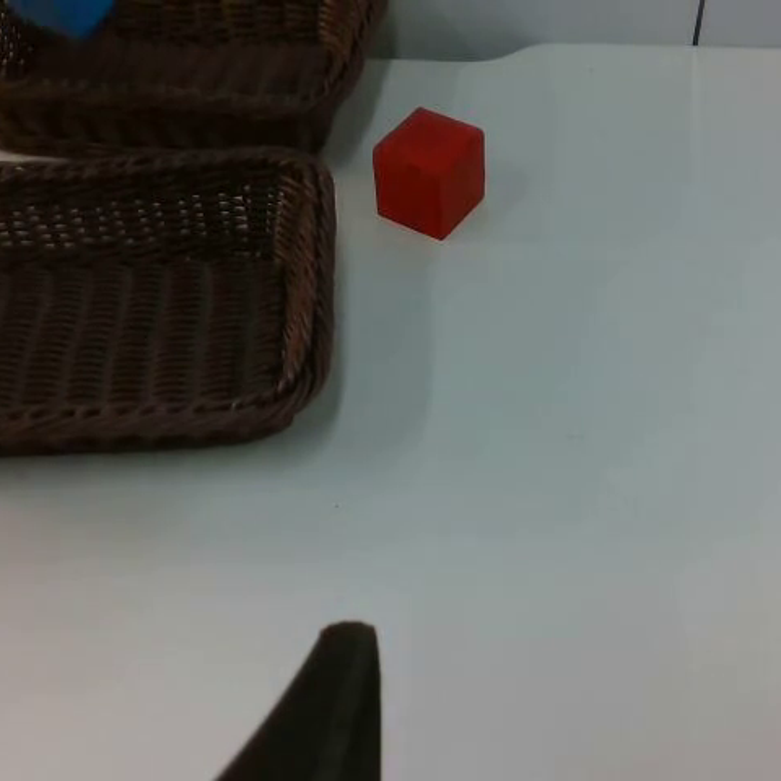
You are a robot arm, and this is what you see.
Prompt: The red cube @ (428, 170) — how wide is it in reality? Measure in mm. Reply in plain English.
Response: The real-world width of the red cube @ (428, 170) is close to 73mm.

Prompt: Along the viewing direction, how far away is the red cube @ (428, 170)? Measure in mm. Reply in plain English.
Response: The z-distance from the camera to the red cube @ (428, 170) is 559mm.

